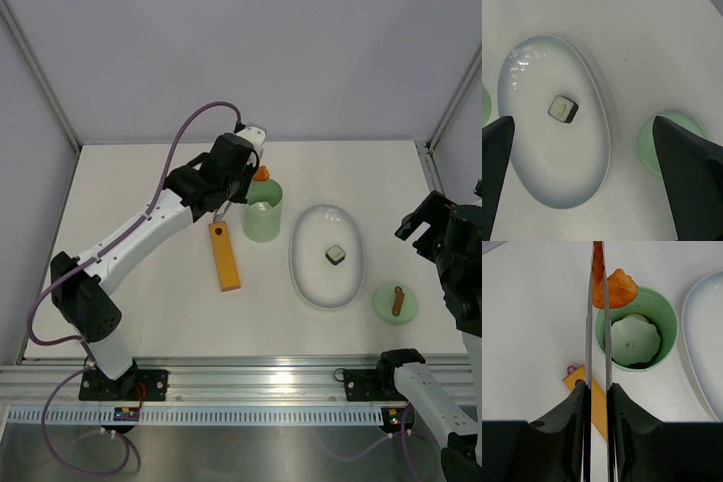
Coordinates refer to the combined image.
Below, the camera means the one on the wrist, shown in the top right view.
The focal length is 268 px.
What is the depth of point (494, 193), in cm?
11.8
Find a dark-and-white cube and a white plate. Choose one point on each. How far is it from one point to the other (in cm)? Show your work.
Dark-and-white cube: at (563, 109), depth: about 46.5 cm
White plate: at (549, 160), depth: about 47.7 cm
Difference in the image plane: about 9.5 cm
Depth difference = 47.7 - 46.5 = 1.2 cm
Total distance = sqrt(difference in the image plane^2 + depth difference^2) = sqrt(9.5^2 + 1.2^2) = 9.6 cm
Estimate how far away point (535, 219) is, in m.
0.467
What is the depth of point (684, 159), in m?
0.103
